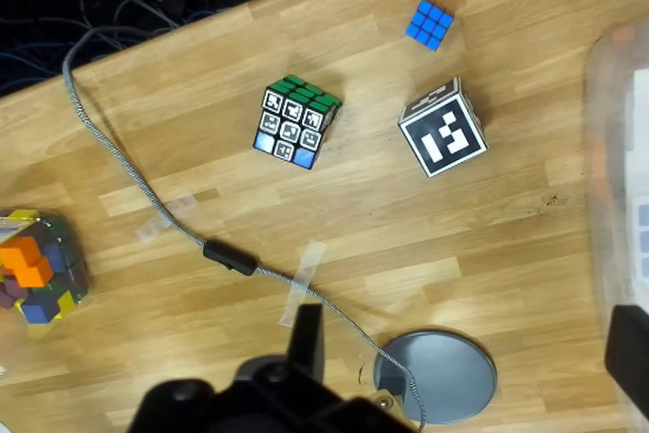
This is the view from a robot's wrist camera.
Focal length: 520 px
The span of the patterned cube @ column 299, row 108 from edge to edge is 5.7 centimetres.
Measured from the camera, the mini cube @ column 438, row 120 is 42.5 centimetres away.
